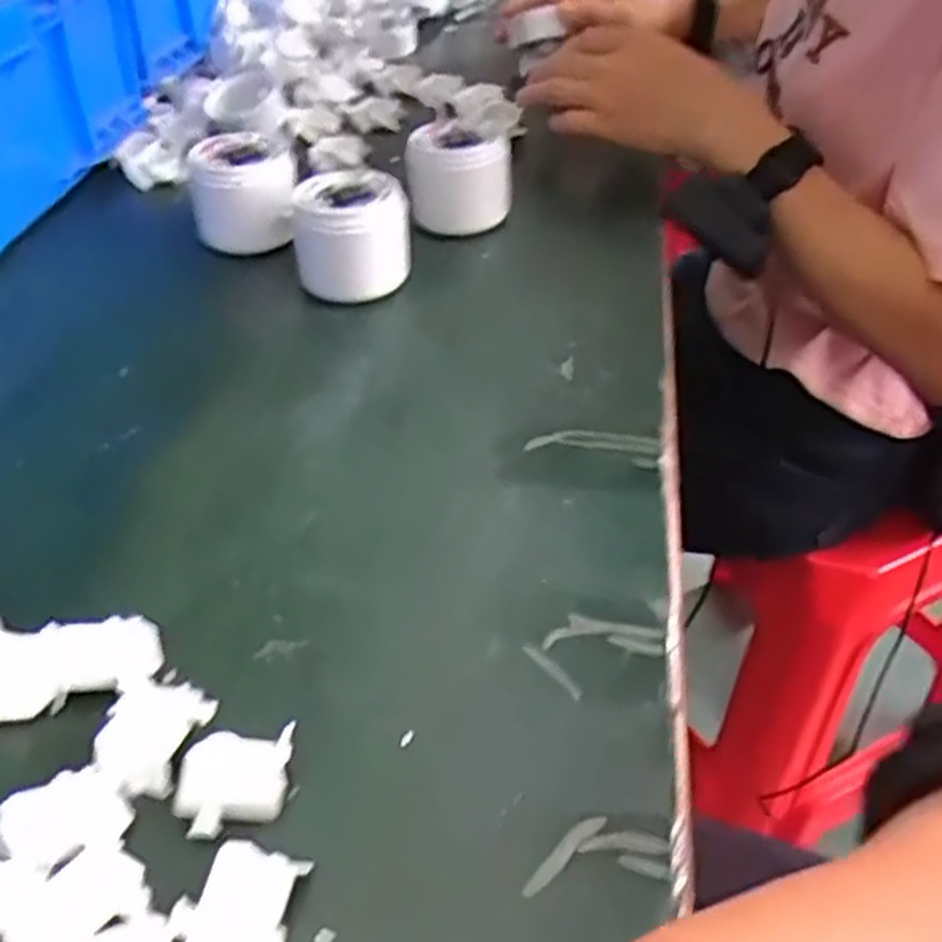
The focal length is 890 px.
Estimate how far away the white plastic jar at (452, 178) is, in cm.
53.7
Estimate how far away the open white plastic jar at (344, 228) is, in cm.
47.8
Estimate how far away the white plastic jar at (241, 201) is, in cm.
51.6
